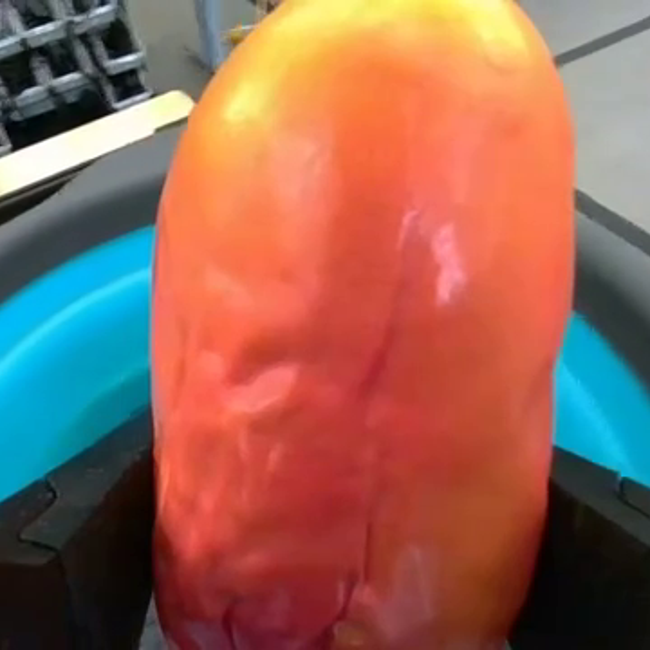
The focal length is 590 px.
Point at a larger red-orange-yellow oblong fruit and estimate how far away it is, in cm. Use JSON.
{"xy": [363, 278], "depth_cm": 6.2}
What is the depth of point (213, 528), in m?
0.068
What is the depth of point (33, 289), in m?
0.170
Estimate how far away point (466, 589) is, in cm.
6.7
